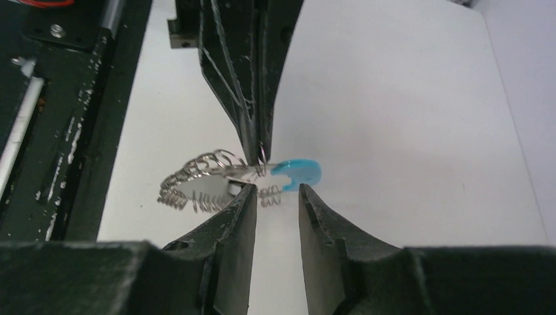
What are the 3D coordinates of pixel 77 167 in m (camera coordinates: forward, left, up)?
(0.307, 0.223, -0.011)

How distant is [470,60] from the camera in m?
0.593

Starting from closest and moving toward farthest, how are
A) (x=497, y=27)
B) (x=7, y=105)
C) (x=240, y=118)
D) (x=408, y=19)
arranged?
(x=240, y=118) < (x=7, y=105) < (x=408, y=19) < (x=497, y=27)

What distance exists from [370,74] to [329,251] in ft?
1.548

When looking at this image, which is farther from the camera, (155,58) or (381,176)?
(381,176)

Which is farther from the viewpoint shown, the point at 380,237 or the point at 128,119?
the point at 380,237

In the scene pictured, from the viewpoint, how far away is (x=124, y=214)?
30.3cm

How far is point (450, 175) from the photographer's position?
47.2 cm

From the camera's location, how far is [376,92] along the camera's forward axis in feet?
1.565

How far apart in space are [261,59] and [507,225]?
0.539m

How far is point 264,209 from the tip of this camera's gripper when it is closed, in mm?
210

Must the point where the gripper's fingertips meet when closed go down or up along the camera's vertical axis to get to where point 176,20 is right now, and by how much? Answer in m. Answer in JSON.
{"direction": "up", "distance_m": 0.104}

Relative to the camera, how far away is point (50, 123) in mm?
306

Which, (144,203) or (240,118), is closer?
(240,118)

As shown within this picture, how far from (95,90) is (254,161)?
0.270 m

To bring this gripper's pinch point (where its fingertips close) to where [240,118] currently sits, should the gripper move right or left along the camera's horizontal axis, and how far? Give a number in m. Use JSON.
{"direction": "left", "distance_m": 0.023}

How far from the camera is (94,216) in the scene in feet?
0.982

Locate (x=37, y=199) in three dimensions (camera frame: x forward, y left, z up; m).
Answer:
(0.280, 0.244, -0.042)

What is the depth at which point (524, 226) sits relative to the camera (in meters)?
0.488

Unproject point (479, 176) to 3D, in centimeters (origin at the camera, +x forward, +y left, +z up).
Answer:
(49.2, -35.1, -3.2)

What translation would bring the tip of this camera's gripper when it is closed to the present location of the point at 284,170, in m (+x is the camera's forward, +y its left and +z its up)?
(0.045, -0.004, 0.008)

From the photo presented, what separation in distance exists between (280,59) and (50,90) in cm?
30.6

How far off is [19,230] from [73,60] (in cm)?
19.7

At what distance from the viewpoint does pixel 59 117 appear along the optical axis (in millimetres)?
310

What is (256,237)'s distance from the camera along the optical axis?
33.9 cm

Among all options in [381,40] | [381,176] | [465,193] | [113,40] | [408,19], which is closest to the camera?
[113,40]

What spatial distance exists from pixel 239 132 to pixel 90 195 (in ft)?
0.732
